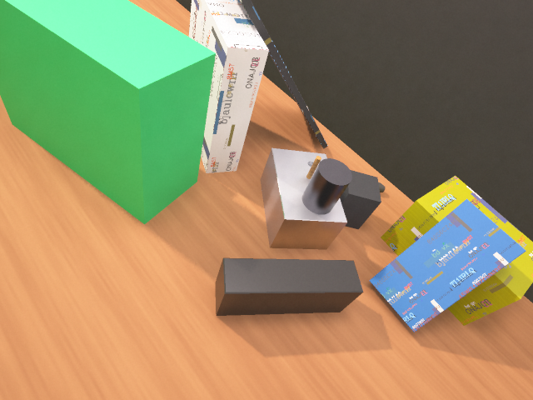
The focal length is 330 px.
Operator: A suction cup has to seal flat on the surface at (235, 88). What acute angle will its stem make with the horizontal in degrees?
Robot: 0
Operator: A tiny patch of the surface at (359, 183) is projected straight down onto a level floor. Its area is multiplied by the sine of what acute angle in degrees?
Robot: 90
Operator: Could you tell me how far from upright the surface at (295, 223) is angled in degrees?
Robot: 1
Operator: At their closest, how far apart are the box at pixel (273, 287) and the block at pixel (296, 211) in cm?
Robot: 4
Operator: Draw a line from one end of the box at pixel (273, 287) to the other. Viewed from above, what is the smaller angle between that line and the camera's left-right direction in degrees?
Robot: 7
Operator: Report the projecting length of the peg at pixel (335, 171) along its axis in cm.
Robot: 4
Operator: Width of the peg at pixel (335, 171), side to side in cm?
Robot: 3
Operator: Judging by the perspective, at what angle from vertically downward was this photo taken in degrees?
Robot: 41
